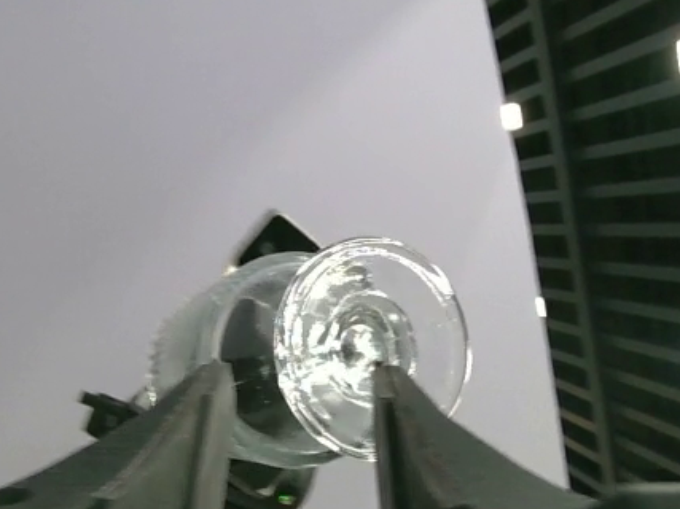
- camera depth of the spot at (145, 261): 0.728 m
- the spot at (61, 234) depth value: 0.710 m
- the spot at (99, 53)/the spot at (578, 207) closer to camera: The spot at (99, 53)
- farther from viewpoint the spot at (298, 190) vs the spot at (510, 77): The spot at (510, 77)
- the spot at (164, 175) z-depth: 0.732 m
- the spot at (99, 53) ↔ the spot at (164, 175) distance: 0.154 m
